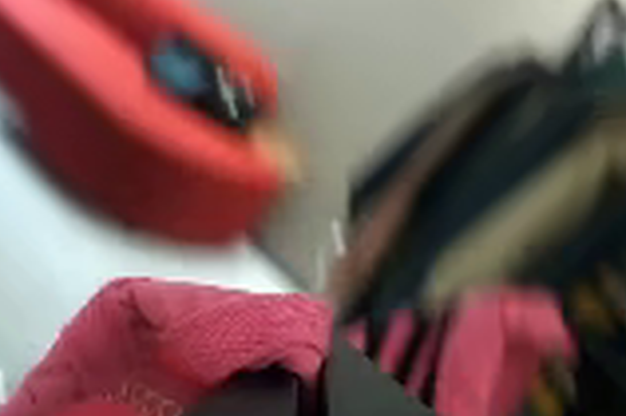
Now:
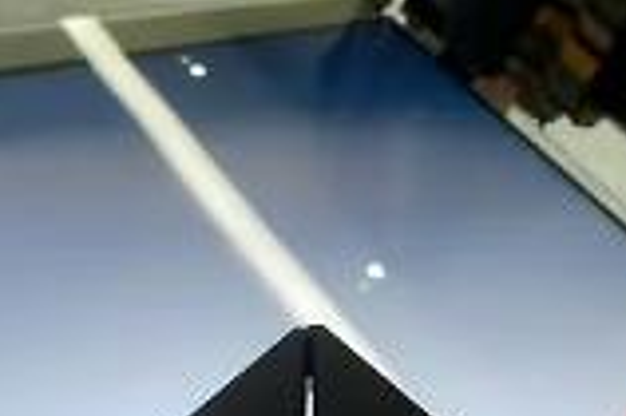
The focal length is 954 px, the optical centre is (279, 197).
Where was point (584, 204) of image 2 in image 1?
out of view
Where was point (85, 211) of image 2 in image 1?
out of view
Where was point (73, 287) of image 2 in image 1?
out of view
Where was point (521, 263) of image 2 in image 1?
out of view
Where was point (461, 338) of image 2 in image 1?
out of view
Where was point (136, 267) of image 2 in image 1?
out of view
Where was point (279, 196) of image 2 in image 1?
out of view
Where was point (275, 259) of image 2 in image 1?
out of view
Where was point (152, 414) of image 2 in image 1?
out of view
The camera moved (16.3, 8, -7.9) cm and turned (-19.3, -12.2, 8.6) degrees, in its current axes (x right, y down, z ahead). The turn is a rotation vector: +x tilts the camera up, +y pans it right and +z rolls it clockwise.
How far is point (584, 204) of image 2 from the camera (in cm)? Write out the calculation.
In image 1: out of view, so can't triangulate
Estimated depth ≈ 111.4 cm
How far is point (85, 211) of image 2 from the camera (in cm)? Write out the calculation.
In image 1: out of view, so can't triangulate
Estimated depth ≈ 89.5 cm
